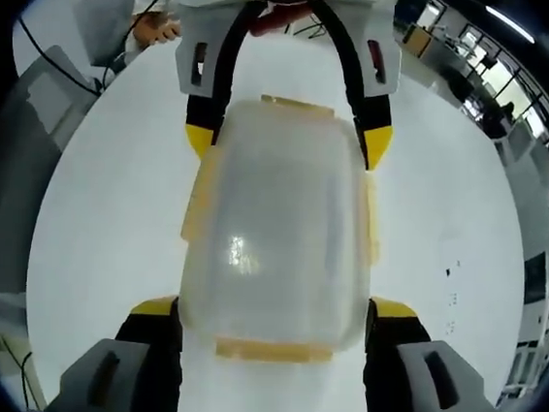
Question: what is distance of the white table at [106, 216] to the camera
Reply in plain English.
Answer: Around 6.5 inches.

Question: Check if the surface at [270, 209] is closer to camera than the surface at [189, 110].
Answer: No

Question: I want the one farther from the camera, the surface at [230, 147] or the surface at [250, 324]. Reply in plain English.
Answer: The surface at [230, 147] lies farther out.

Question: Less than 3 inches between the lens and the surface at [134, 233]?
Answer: No

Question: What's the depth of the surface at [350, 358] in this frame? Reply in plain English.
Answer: The depth is 5.9 inches.

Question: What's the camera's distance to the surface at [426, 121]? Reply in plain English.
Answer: Around 12.5 inches.

